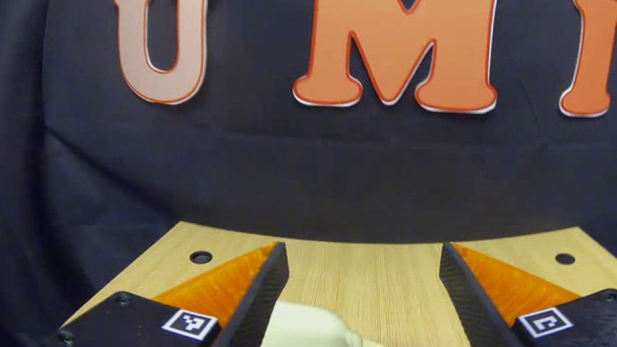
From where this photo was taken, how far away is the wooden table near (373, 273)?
Close to 67.6 cm.
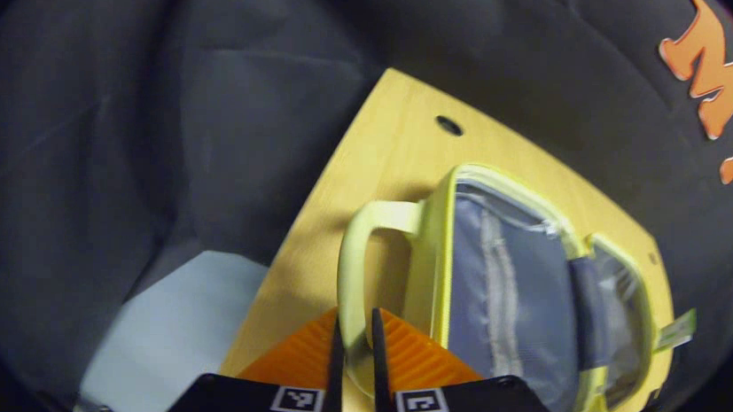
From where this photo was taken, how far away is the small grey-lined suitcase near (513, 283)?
Close to 22.0 cm.
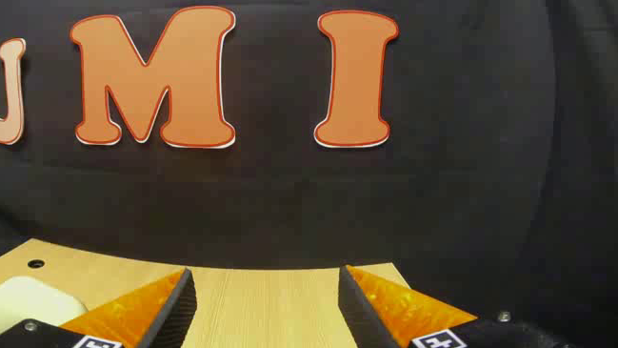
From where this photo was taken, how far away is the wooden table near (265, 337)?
Close to 50.7 cm.
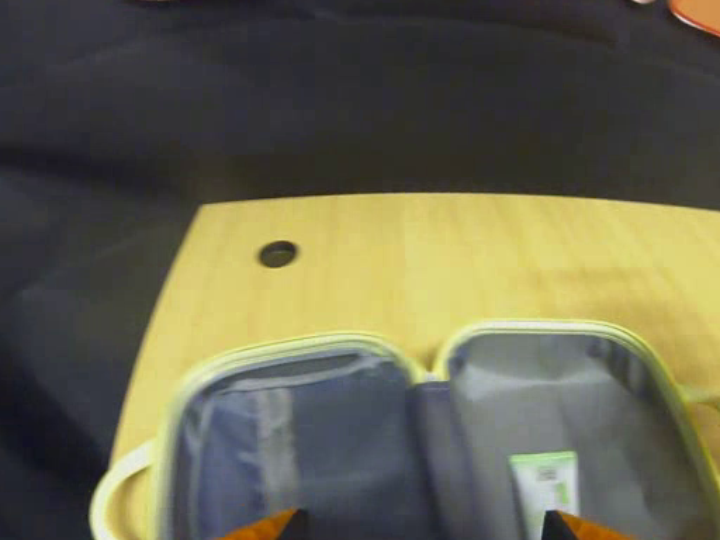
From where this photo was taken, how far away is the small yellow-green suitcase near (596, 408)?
Close to 38.9 cm.
